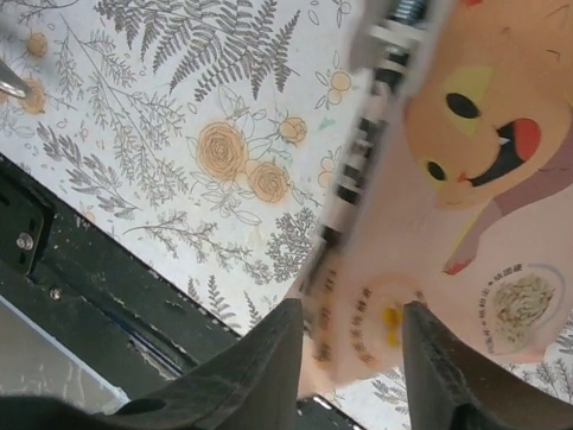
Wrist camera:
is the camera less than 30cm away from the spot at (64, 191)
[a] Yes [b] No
b
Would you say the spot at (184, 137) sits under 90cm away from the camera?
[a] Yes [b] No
a
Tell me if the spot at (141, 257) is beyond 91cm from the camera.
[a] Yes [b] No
b
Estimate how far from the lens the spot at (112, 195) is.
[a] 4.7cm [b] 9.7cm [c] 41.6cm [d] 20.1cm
c
